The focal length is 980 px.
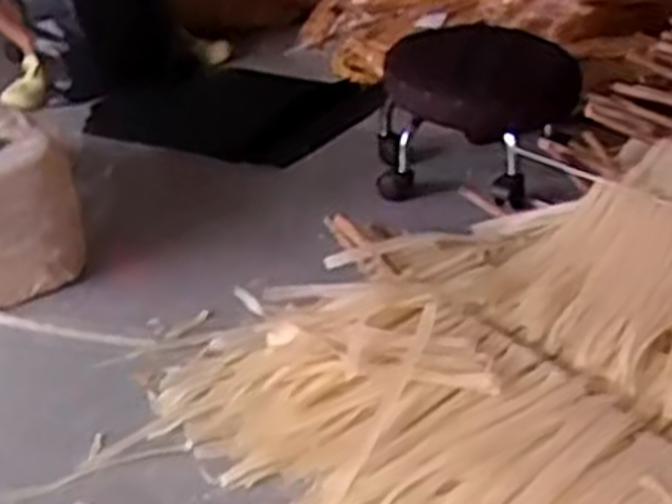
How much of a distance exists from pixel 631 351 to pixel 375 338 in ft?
1.01

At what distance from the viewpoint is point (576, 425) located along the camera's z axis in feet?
3.34

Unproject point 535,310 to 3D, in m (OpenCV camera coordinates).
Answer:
(0.250, 0.073, 1.213)

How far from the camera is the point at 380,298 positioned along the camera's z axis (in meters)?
1.26

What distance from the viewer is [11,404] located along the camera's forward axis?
1412 millimetres

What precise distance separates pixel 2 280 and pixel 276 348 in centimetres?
50.2

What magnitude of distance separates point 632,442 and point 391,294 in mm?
398

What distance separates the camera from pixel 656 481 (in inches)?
36.89

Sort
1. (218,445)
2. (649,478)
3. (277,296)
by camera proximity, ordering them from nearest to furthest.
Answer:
(649,478) < (218,445) < (277,296)

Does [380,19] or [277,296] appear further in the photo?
[380,19]

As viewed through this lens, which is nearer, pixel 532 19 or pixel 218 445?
pixel 218 445

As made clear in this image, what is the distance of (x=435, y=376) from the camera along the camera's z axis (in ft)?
3.70

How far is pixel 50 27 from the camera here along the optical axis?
226.2 cm

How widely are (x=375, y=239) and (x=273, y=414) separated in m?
0.36

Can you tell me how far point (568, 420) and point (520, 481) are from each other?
0.09 meters

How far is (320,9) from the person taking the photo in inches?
100.67

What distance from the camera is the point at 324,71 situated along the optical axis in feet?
8.11

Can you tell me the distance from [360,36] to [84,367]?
1320 millimetres

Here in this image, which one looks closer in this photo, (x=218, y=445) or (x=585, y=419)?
(x=585, y=419)

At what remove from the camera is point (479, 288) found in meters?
1.27

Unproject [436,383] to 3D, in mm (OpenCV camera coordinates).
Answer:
(116, 152, 1116)

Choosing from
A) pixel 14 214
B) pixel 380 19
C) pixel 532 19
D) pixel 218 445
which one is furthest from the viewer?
pixel 380 19

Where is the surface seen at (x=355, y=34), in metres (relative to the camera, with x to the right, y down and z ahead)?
(0.051, -0.528, 2.434)
